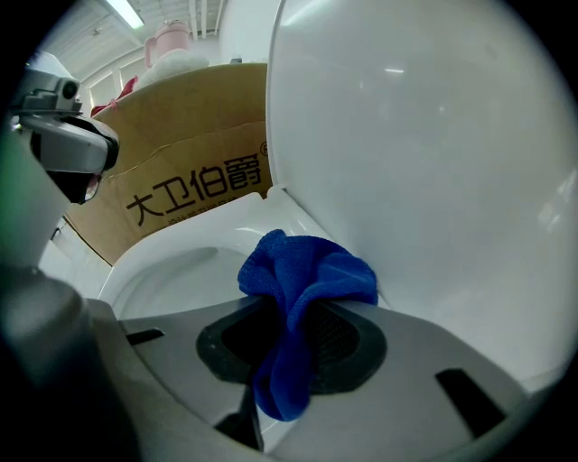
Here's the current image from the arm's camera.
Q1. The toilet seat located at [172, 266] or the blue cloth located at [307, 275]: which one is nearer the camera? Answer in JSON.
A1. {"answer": "blue cloth"}

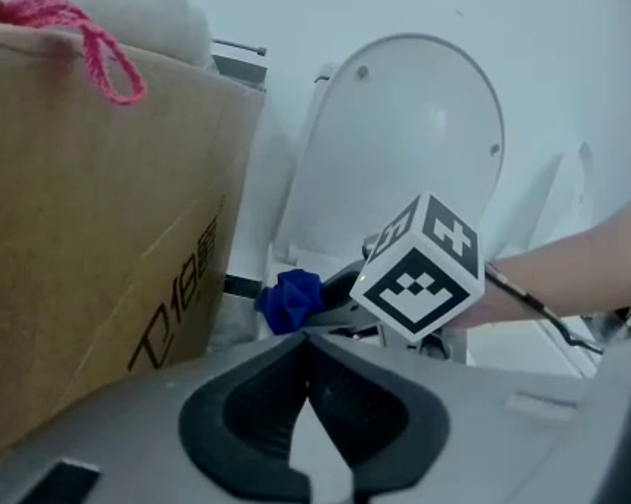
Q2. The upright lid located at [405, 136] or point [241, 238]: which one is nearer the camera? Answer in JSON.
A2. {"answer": "upright lid located at [405, 136]"}

